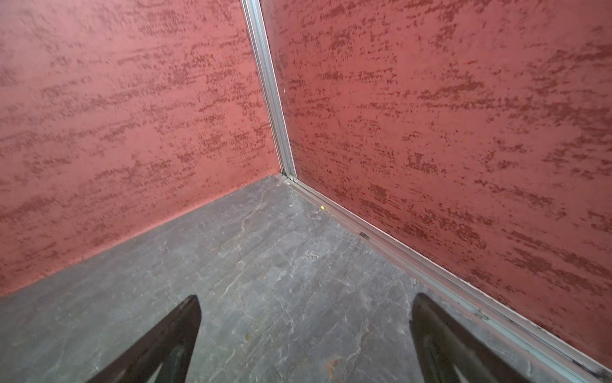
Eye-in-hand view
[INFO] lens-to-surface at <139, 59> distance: 43 centimeters
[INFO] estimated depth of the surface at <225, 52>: 51 centimeters
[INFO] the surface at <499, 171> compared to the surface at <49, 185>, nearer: the surface at <499, 171>
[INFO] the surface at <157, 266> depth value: 38 centimeters
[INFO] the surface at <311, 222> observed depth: 40 centimeters
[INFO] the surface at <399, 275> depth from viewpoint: 28 centimeters
